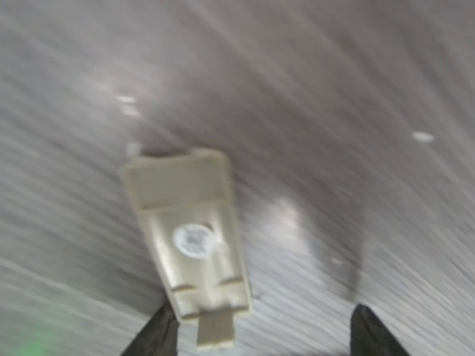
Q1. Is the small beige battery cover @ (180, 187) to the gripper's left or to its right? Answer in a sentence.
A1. With the gripper as reference, the small beige battery cover @ (180, 187) sits to the left.

